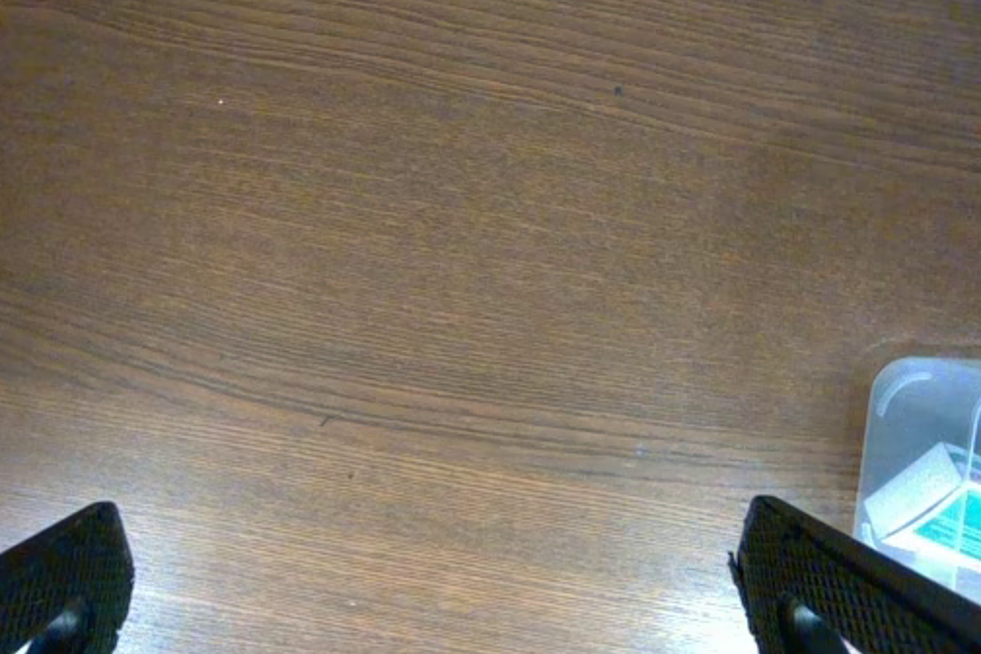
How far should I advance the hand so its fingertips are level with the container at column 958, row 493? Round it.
0.14 meters
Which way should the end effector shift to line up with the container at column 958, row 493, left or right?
Right
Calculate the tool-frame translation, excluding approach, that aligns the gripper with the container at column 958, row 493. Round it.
Right 0.23 meters; down 0.12 meters
